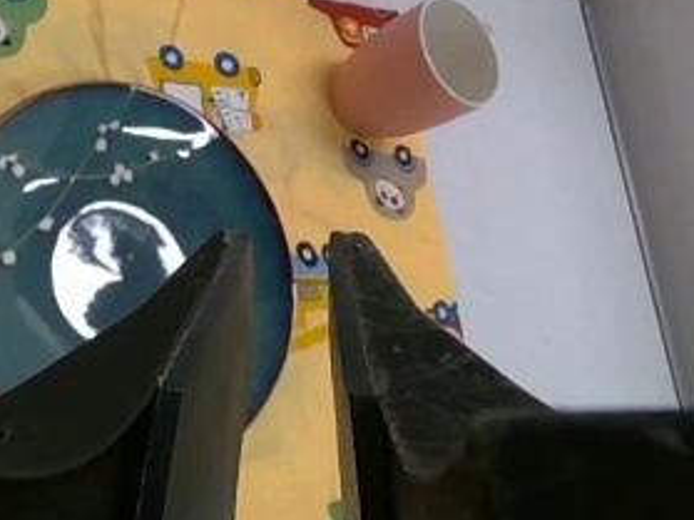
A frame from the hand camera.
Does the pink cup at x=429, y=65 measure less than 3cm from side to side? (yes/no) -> No.
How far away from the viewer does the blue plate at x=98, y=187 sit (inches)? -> About 21.4in.
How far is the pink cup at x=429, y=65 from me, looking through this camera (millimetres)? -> About 633mm.
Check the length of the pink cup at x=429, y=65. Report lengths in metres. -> About 0.122m.
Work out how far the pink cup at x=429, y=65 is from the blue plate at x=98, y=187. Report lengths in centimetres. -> About 22.6cm.
